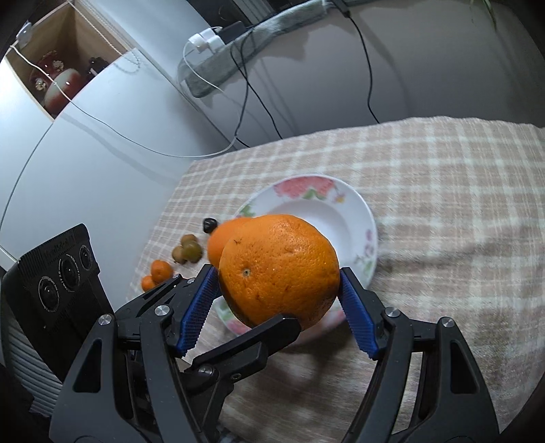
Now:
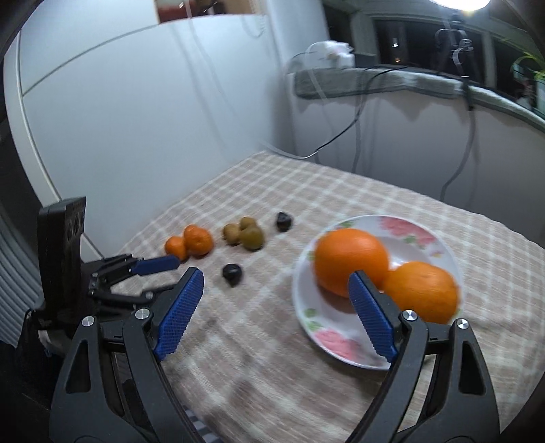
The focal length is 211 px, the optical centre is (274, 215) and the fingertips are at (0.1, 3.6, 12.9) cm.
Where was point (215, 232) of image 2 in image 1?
[171, 259]
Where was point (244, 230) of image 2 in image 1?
[183, 249]
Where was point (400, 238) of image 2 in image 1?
[299, 198]
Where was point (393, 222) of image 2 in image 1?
[288, 184]
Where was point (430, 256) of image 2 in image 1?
[334, 204]
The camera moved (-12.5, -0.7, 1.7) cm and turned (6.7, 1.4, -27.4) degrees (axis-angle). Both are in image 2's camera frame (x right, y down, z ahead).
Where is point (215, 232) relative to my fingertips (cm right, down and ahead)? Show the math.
Same point in image 1: (171, 259)
Lens distortion: too large to triangulate
Depth by eye ~ 31.6 cm
Right of the camera ~ -9.2 cm
Down from the camera ~ 2.7 cm
Offset = (right, down, depth) - fingertips = (-9.2, 2.7, 31.6) - (0.1, 3.6, 12.9) = (-9.3, -0.9, 18.7) cm
Between the fingers? no
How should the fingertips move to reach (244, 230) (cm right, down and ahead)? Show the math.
Same point in image 1: (183, 249)
Lens distortion: too large to triangulate
Depth by eye ~ 27.6 cm
Right of the camera ~ -4.0 cm
Down from the camera ~ 2.1 cm
Offset = (right, down, depth) - fingertips = (-4.0, 2.1, 27.6) - (0.1, 3.6, 12.9) = (-4.1, -1.5, 14.7) cm
Between the fingers? no
